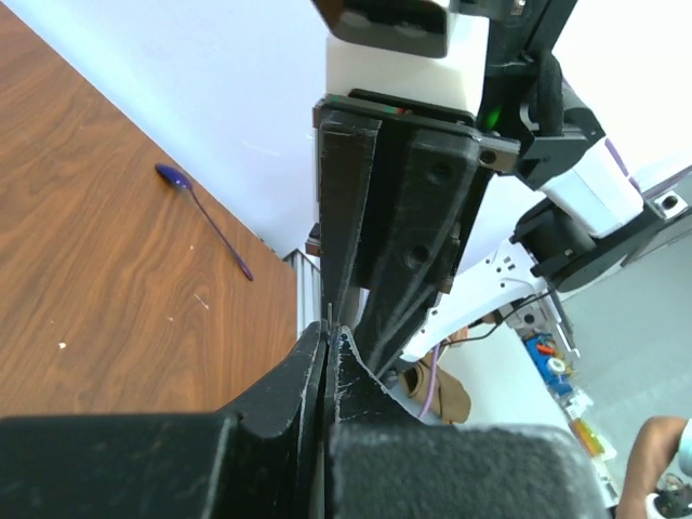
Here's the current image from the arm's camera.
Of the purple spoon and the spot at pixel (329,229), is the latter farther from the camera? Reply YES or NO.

NO.

